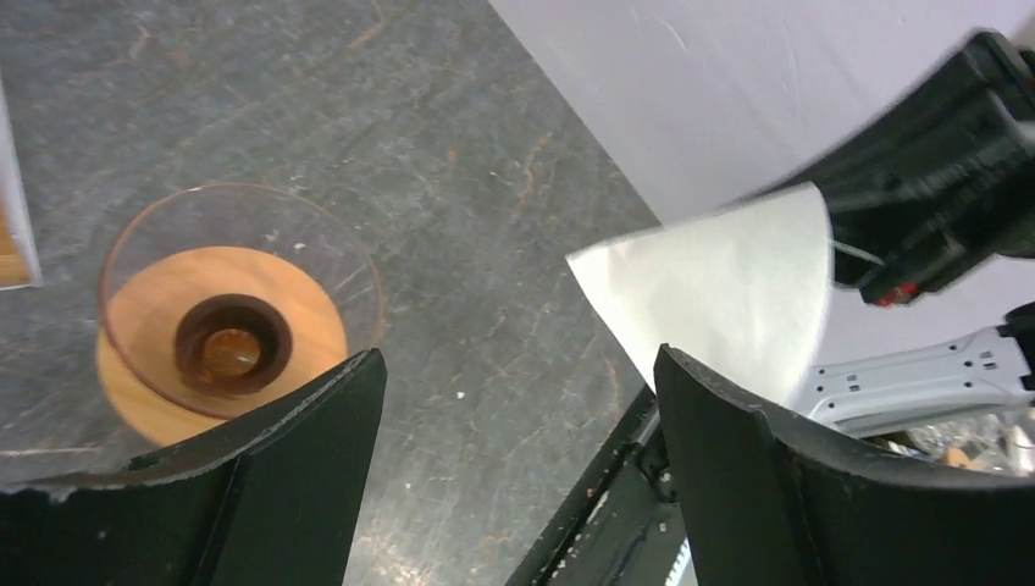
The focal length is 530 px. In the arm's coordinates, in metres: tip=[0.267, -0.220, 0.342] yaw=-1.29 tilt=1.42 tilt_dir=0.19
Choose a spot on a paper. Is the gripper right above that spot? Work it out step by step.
Paper: pixel (709, 286)
Spot straight below the gripper: (294, 505)
Gap right in the image ≈ 0.100 m
Gap up in the image ≈ 0.058 m
Image right, in the arm's axes = (cos(yaw), sin(yaw)) = (cos(-1.29), sin(-1.29)) = (0.277, -0.961)
Image up, in the arm's axes = (-sin(yaw), cos(yaw)) = (0.961, 0.277)
Move = gap right × image right + gap up × image up = 0.100 × (0.277, -0.961) + 0.058 × (0.961, 0.277) = (0.083, -0.080) m
Target = tip + move = (0.267, -0.220) + (0.083, -0.080) = (0.350, -0.300) m
Distance to move = √(0.083² + (-0.080)²) = 0.115 m
Lined up (within 0.02 m)? 0.115 ≥ 0.02, so no
